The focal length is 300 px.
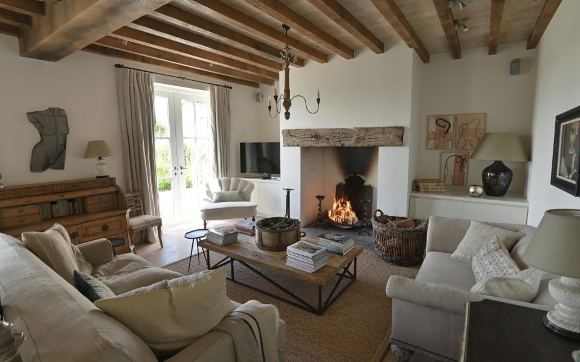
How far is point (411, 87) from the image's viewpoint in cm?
387

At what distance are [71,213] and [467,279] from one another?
13.5ft

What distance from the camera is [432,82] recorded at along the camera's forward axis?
14.4 feet

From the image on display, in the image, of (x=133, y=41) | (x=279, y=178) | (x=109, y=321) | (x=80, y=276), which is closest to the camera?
(x=109, y=321)

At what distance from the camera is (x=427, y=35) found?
3607 millimetres

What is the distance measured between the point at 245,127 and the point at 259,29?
10.4 feet

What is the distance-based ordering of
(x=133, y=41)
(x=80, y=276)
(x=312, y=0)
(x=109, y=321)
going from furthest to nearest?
1. (x=133, y=41)
2. (x=312, y=0)
3. (x=80, y=276)
4. (x=109, y=321)

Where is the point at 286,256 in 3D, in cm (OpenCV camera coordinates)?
(-3, 67, 266)

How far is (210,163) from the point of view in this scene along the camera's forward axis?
225 inches

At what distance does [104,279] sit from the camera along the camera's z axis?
7.19 ft

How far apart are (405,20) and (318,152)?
2566mm

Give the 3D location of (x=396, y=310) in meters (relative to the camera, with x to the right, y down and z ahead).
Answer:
(0.66, 0.81, 1.87)

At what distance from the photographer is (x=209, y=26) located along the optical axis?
3.11 meters

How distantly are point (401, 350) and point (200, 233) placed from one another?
2277 mm

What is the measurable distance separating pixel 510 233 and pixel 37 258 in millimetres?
3266

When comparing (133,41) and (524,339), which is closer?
(524,339)

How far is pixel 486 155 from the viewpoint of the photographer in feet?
11.8

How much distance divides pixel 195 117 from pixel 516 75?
4891mm

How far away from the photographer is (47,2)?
8.02 ft

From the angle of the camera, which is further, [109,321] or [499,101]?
[499,101]

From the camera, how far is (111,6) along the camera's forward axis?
209 cm

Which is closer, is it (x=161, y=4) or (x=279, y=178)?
(x=161, y=4)

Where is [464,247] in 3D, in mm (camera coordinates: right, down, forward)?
(1463, 560, 2527)
